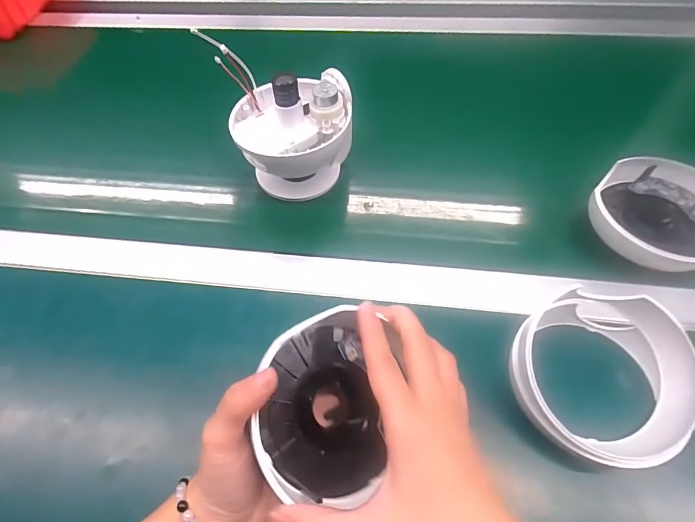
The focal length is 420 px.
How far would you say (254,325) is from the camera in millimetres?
362

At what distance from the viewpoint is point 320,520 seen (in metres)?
0.204

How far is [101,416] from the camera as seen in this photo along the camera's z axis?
31.3cm

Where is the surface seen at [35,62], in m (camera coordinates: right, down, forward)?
(-0.549, -0.350, 0.684)

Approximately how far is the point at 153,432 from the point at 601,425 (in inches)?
13.26

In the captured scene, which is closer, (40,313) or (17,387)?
(17,387)

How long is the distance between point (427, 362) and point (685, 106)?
77.0 cm

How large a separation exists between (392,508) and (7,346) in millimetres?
347

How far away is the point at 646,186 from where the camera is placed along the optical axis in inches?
17.10

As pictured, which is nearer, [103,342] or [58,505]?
[58,505]

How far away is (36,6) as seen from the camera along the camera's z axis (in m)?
0.635

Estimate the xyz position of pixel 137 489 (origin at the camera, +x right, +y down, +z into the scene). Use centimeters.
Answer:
(-15.3, 16.5, 29.0)

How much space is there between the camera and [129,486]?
0.290 m

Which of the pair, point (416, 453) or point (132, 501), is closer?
point (416, 453)

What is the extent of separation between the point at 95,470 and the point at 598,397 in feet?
1.271

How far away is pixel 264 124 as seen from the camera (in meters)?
0.409

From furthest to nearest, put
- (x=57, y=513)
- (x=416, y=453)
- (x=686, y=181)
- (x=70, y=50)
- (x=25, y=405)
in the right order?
(x=70, y=50), (x=686, y=181), (x=25, y=405), (x=57, y=513), (x=416, y=453)

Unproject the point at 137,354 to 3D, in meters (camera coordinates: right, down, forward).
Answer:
(-0.181, 0.079, 0.342)

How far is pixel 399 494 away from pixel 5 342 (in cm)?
35.3

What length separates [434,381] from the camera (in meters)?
0.242

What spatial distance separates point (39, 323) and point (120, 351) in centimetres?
8.4

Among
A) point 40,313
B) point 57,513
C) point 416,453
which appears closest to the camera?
point 416,453

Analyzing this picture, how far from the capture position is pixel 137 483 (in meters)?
0.292
